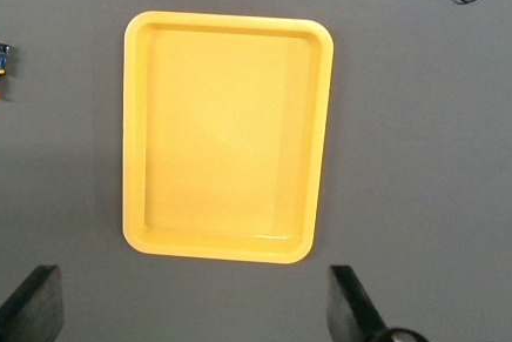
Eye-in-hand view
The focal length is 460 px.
[INFO] the yellow tray - width: 0.264 m
